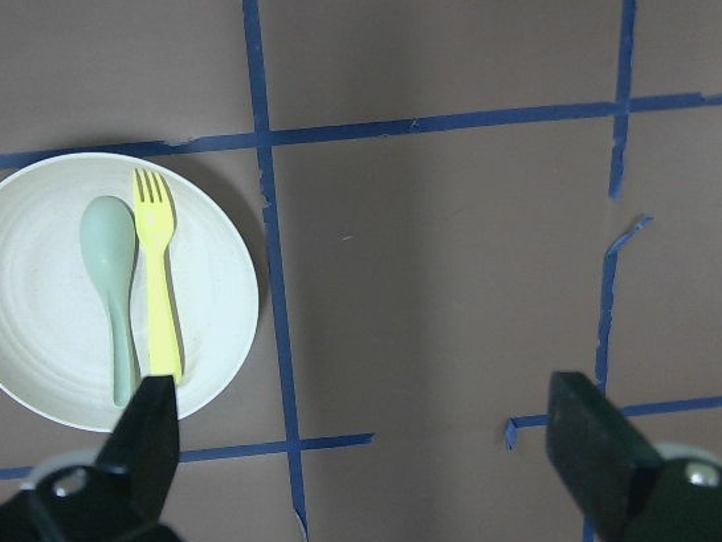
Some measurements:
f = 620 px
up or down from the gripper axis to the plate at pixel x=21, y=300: Down.
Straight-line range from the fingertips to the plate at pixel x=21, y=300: 351 mm.
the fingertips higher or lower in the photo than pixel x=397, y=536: Higher.
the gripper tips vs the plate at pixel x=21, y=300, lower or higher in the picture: Lower.
